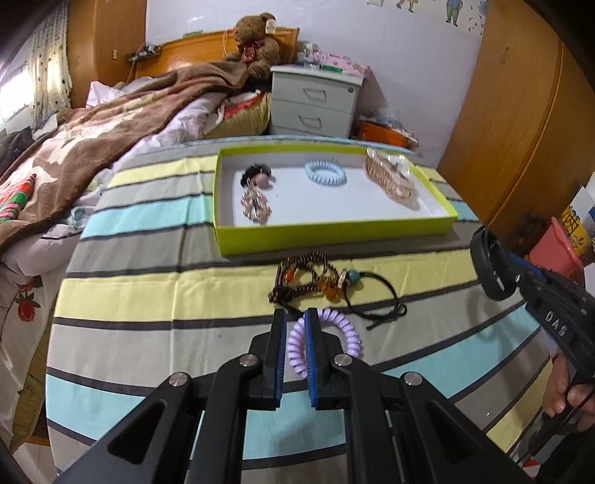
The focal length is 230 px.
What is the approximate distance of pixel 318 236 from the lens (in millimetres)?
200

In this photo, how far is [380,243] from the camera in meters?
0.228

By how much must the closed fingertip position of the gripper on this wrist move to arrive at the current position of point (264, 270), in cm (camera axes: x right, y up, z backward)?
(-2.5, 2.3, -6.1)

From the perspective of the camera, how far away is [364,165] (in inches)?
12.38

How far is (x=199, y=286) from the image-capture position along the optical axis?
0.570 ft

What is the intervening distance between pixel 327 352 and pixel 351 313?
97 millimetres

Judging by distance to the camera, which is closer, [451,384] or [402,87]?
[451,384]

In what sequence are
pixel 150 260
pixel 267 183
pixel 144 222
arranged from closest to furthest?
pixel 150 260, pixel 144 222, pixel 267 183

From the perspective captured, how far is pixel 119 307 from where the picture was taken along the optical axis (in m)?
0.149

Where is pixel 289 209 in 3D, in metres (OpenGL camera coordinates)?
(-0.005, 0.050, -0.240)

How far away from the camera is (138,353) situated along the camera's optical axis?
5.14 inches

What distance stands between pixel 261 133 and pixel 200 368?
1.140 meters

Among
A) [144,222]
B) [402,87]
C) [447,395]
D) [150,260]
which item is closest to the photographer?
[447,395]

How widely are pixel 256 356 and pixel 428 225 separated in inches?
9.20

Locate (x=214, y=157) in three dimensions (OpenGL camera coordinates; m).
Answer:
(-0.119, 0.147, -0.303)

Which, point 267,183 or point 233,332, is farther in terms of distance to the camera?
point 267,183

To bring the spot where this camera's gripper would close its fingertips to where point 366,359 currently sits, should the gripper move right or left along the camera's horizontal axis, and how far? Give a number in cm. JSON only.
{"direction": "right", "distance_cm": 5.4}

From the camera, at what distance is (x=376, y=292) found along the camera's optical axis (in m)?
0.191

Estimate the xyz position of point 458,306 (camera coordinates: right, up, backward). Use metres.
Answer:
(0.170, -0.052, -0.187)

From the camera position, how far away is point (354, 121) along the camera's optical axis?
107.9cm

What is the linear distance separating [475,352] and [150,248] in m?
0.334

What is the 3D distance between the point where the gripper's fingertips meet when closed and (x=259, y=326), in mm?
43

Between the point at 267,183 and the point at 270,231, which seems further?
the point at 267,183

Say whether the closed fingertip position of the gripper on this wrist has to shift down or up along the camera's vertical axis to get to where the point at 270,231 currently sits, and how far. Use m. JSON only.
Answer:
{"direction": "up", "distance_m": 0.055}

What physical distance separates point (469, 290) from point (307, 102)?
985mm

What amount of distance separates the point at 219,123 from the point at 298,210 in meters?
0.702

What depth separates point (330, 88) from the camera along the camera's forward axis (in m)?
0.777
